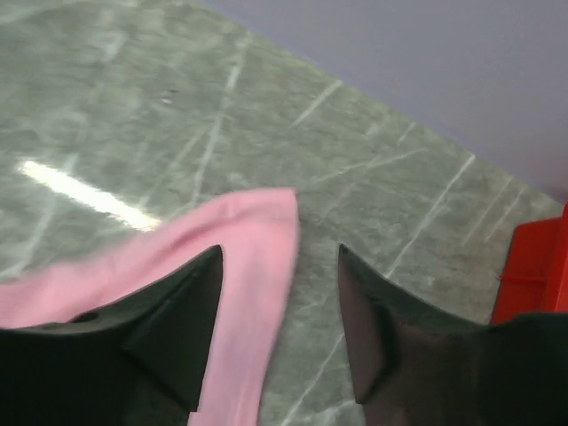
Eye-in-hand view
Measured point to point, the surface at (549, 181) and the surface at (486, 248) are 0.091 m apart.
Between the surface at (100, 292) and the surface at (486, 248), the greater distance from the camera belongs to the surface at (486, 248).
Weighing the surface at (336, 44) against the surface at (549, 181) for camera distance, the nearer is the surface at (336, 44).
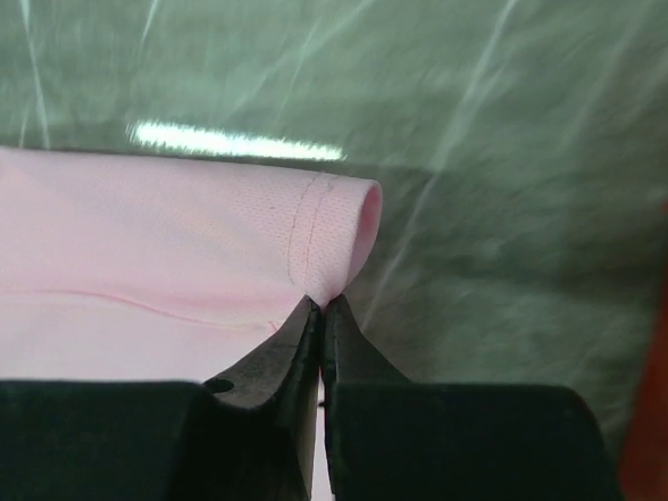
Measured point to point, the surface at (470, 168) and the surface at (0, 389) are 0.179 m apart.
Between the surface at (0, 389) and the surface at (305, 343), the greater distance from the camera belongs to the surface at (305, 343).
